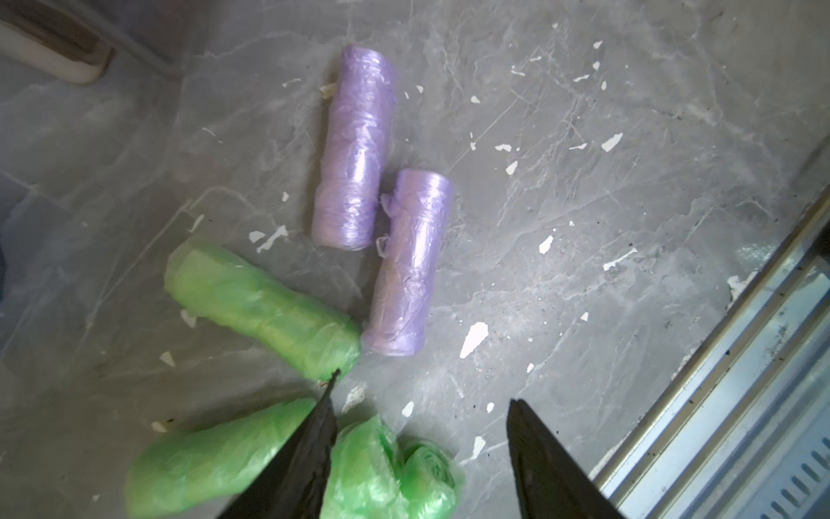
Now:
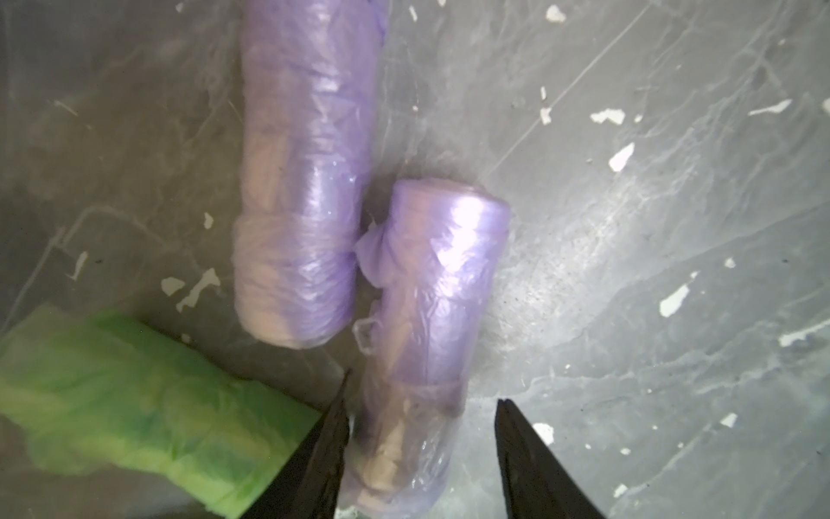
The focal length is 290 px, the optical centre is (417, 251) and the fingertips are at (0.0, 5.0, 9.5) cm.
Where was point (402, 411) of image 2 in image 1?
[401, 282]
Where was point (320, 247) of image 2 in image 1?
[363, 196]
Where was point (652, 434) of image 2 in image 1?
[544, 327]
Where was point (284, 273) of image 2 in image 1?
[345, 208]
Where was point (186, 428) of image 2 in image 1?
[271, 309]
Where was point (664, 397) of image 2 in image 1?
[548, 303]
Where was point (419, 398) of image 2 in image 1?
[410, 274]
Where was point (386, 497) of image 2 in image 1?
[390, 337]
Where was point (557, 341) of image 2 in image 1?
[486, 269]
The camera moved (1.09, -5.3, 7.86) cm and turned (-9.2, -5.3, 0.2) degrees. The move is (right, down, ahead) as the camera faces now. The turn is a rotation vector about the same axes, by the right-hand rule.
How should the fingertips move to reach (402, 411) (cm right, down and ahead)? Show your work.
Match in image 1: (401, 282)
Lens distortion: small
Corrected for the turn = (401, 282) rotated by (9.2, 5.3, -0.2) degrees = (428, 235)
Shift in y = 235 - 411 = -176 px
Pixels from centre = 235 - 251 = -16 px
Depth = (focal length * move down - pixels from centre * move ahead) / shift = (290 * (-5.3) - (-16) * 7.86) / (-176) = (-1537 - (-125.76)) / (-176) = -1411.24 / (-176) = 8.0 cm
Right of the camera ≈ -0.4 cm
Down from the camera ≈ 4.1 cm
Offset = (right, down, depth) - fingertips = (-0.4, 4.1, 8.0) - (0.0, 5.0, 9.5) = (-0.4, -0.9, -1.5) cm
Is that point where the fingertips would close? maybe
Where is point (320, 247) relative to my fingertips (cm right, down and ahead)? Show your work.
Match in image 1: (363, 196)
Lens distortion: small
Corrected for the turn = (363, 196) rotated by (9.2, 5.3, -0.2) degrees = (388, 147)
Shift in y = 147 - 247 = -100 px
Pixels from centre = 147 - 251 = -104 px
Depth = (focal length * move down - pixels from centre * move ahead) / shift = (290 * (-5.3) - (-104) * 7.86) / (-100) = (-1537 - (-817.44)) / (-100) = -719.56 / (-100) = 7.2 cm
Right of the camera = (x - centre x) * depth / focal length = (320 - 417) * 7.2 / 290 = -2.4 cm
Down from the camera = (y - centre y) * depth / focal length = (247 - 251) * 7.2 / 290 = -0.1 cm
Offset = (right, down, depth) - fingertips = (-2.4, -0.1, 7.2) - (0.0, 5.0, 9.5) = (-2.4, -5.1, -2.3) cm
Is that point where the fingertips would close? no
